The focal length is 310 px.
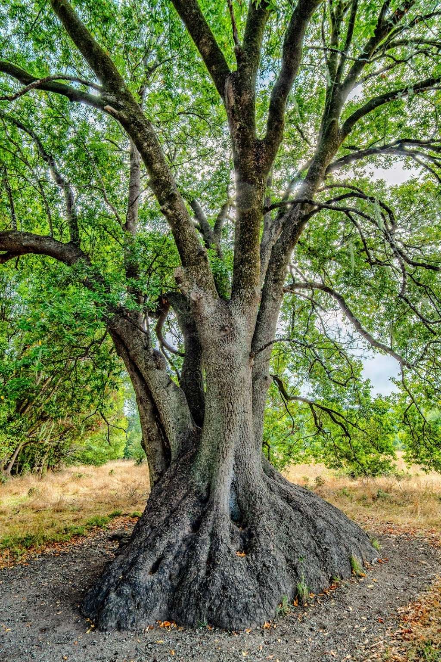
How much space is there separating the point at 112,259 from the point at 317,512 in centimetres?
576

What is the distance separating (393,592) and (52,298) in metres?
4.93

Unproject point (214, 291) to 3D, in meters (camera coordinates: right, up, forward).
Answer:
(-0.08, 0.55, 4.32)

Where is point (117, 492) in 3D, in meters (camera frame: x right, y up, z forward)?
(-3.24, -5.10, 9.77)

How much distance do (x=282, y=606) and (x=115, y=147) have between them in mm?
8596

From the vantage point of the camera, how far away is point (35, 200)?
22.9ft

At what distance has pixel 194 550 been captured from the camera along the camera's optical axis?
332 cm

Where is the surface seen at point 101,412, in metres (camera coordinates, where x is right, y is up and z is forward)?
(-2.07, -1.41, 5.38)

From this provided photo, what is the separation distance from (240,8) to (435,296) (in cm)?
580

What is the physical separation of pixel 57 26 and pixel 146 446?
24.0ft

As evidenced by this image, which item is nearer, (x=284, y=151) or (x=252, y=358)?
(x=252, y=358)

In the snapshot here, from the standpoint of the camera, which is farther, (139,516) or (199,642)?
(139,516)

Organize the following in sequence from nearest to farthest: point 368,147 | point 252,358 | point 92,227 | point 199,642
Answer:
1. point 199,642
2. point 252,358
3. point 92,227
4. point 368,147

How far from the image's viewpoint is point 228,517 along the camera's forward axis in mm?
3674

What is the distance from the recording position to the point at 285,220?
202 inches

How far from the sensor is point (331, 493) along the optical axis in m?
8.86

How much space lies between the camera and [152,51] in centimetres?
642

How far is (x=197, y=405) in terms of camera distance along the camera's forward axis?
17.3 feet

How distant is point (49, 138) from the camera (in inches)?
219

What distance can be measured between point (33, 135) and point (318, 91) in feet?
18.2

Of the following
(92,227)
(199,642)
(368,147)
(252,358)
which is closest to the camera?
(199,642)

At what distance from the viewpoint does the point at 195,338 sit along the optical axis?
18.8 ft

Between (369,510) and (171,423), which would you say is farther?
(369,510)
